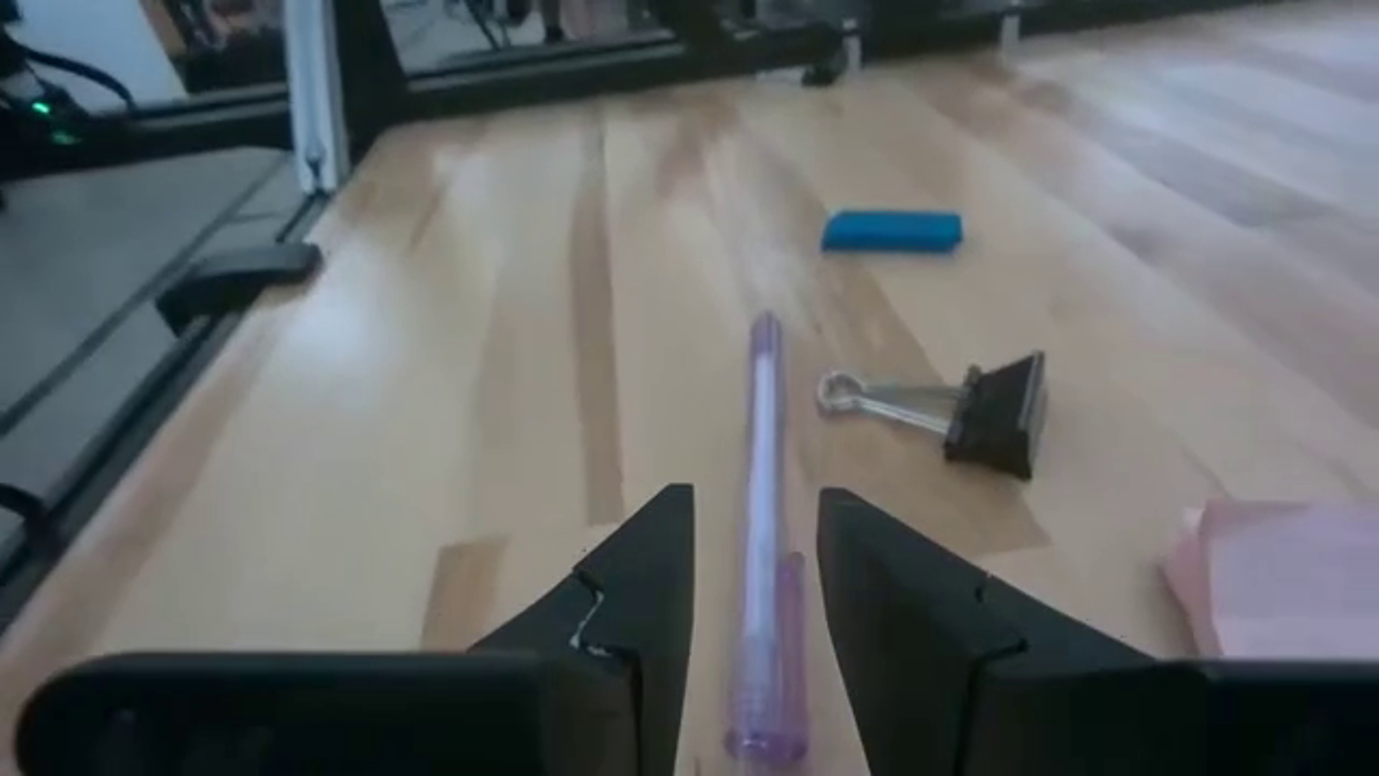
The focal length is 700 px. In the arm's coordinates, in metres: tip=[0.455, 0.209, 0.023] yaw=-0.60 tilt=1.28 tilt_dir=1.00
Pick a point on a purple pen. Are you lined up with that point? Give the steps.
Purple pen: at (763, 537)
Going straight down, the gripper lands at: (764, 644)
Error right in the picture ~ 0.003 m
Error up in the picture ~ 0.026 m
Picture right, in the arm's axes = (cos(yaw), sin(yaw)) = (cos(-0.60), sin(-0.60)) = (0.825, -0.565)
Picture up, in the arm's axes = (-sin(yaw), cos(yaw)) = (0.565, 0.825)
Move = error right * picture right + error up * picture up = 0.003 * (0.825, -0.565) + 0.026 * (0.565, 0.825) = (0.017, 0.020) m
New position = tip + move = (0.455, 0.209) + (0.017, 0.020) = (0.472, 0.229) m
Length of the move = sqrt(0.017**2 + 0.020**2) = 0.026 m
Lined up (within 0.02 m)? 0.026 >= 0.02, so no
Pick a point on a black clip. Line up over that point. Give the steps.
Black clip: at (964, 410)
Going straight down, the gripper lands at: (764, 644)
Error right in the picture ~ 0.055 m
Error up in the picture ~ 0.061 m
Picture right, in the arm's axes = (cos(yaw), sin(yaw)) = (cos(-0.60), sin(-0.60)) = (0.825, -0.565)
Picture up, in the arm's axes = (-sin(yaw), cos(yaw)) = (0.565, 0.825)
Move = error right * picture right + error up * picture up = 0.055 * (0.825, -0.565) + 0.061 * (0.565, 0.825) = (0.080, 0.019) m
New position = tip + move = (0.455, 0.209) + (0.080, 0.019) = (0.535, 0.228) m
Length of the move = sqrt(0.080**2 + 0.019**2) = 0.082 m
Lined up before the move (within 0.02 m)? 0.082 >= 0.02, so no
